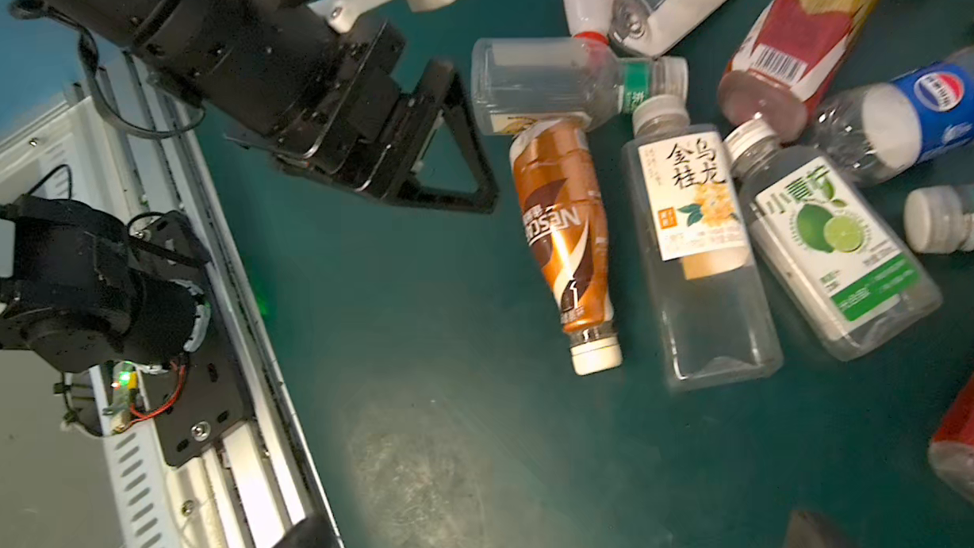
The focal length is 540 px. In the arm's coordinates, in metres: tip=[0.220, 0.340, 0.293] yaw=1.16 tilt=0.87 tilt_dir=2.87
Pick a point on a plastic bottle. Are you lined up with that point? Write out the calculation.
Plastic bottle: at (721, 346)
Where the gripper would land if lowered vertically: (614, 493)
Gap right in the picture ≈ 0.070 m
Gap up in the picture ≈ 0.076 m
Picture right, in the arm's axes = (cos(yaw), sin(yaw)) = (cos(1.16), sin(1.16)) = (0.399, 0.917)
Picture up, in the arm's axes = (-sin(yaw), cos(yaw)) = (-0.917, 0.399)
Move = gap right × picture right + gap up × picture up = 0.070 × (0.399, 0.917) + 0.076 × (-0.917, 0.399) = (-0.042, 0.095) m
Goal = tip + move = (0.220, 0.340) + (-0.042, 0.095) = (0.178, 0.435) m
Distance to move = √((-0.042)² + 0.095²) = 0.104 m
Lined up (within 0.02 m)? 0.104 ≥ 0.02, so no
